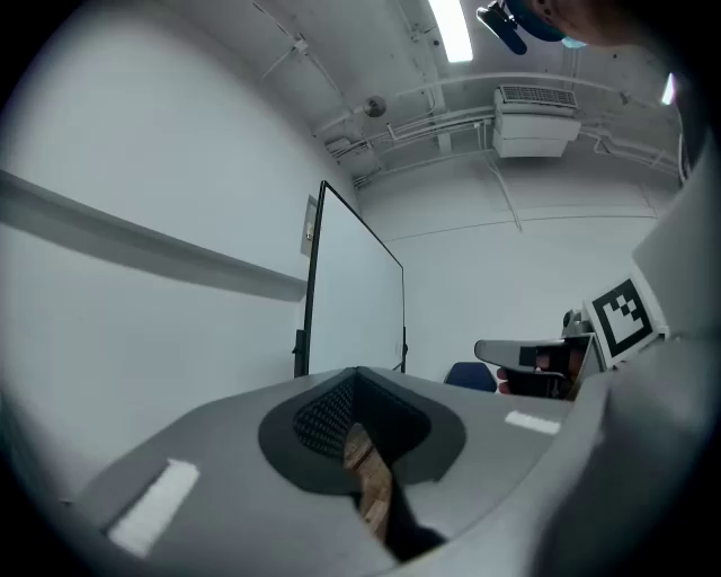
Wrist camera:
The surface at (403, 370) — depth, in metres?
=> 1.51 m
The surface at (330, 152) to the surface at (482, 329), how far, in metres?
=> 2.52 m
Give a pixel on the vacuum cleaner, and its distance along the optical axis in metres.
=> Not in the image
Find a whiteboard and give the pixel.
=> (354, 292)
